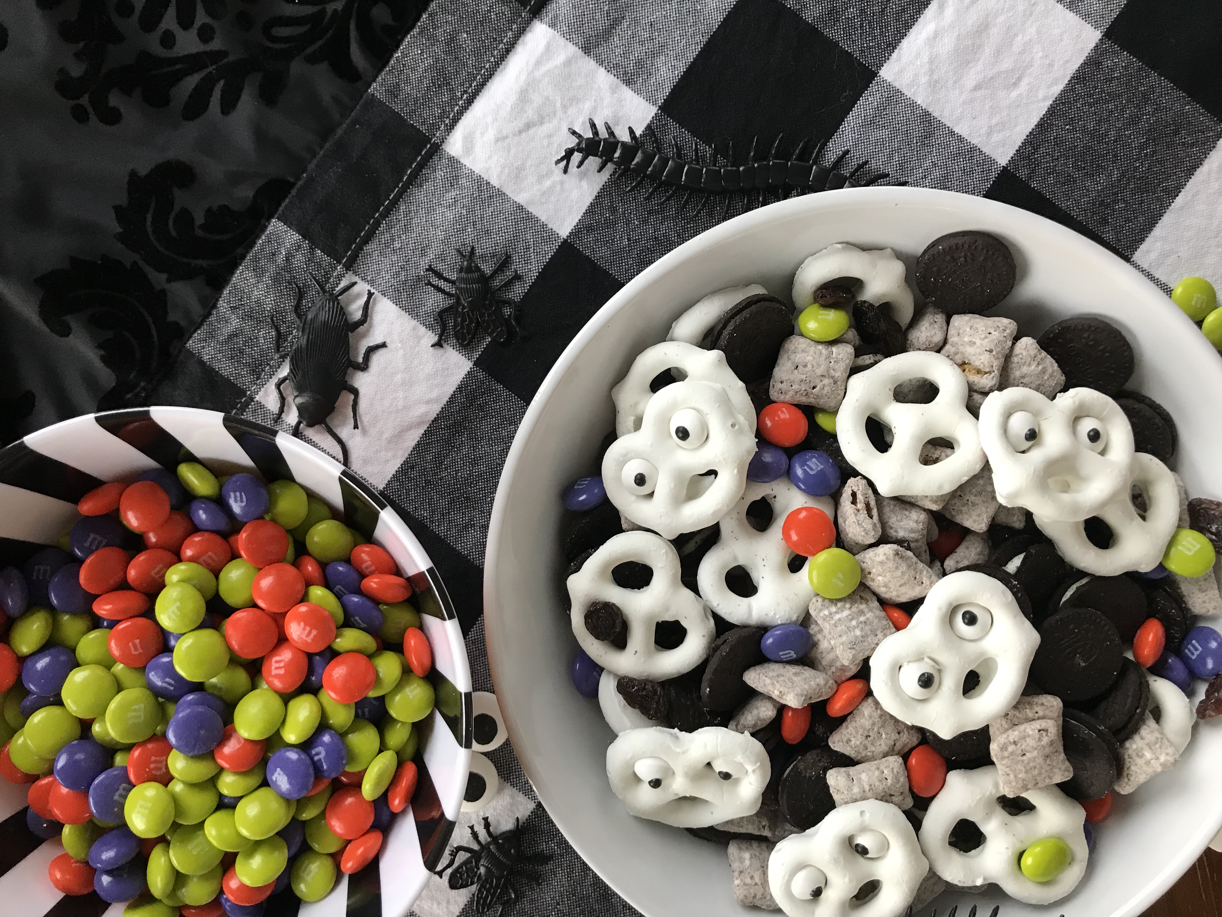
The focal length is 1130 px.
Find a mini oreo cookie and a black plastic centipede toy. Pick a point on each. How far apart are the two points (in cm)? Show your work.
Mini oreo cookie: at (966, 272), depth ≈ 30.0 cm
Black plastic centipede toy: at (715, 171), depth ≈ 33.9 cm
Gap in the image plane ≈ 7.3 cm
Depth gap = 33.9 - 30.0 = 3.9 cm
Total distance = √(gap in the image plane² + depth gap²) = √(7.3² + 3.9²) = 8.3 cm
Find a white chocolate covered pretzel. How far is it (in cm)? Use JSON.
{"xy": [953, 653], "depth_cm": 28.9}
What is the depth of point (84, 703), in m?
0.278
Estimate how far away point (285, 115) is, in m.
0.349
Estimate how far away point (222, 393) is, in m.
0.352
